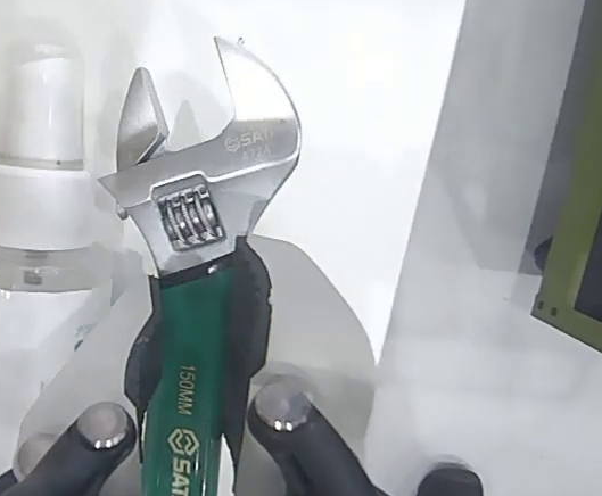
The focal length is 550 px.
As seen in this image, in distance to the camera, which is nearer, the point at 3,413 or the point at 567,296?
the point at 3,413

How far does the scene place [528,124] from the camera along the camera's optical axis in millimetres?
794

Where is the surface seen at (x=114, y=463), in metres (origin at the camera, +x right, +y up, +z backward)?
(-0.029, -0.033, -0.078)

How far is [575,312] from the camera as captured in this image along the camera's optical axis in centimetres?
65.5

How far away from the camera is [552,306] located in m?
0.693

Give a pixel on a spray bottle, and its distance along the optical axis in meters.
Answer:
(26,253), 0.121 meters

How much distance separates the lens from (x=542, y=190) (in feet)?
2.662

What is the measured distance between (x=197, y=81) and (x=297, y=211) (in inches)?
1.74

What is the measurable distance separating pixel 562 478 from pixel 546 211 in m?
0.419

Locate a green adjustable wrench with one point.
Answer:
(188,387)

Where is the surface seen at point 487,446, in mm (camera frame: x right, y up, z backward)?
(275, -304, -862)

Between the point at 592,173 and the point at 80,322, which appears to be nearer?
the point at 80,322

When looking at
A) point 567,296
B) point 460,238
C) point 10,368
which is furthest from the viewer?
point 460,238

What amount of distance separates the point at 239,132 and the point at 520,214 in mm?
737

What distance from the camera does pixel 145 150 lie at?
5.41 inches

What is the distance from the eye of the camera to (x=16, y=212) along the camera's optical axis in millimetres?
118

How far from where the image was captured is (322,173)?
0.155 meters

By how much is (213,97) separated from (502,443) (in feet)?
2.809

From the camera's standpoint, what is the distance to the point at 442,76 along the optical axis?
15.4 centimetres
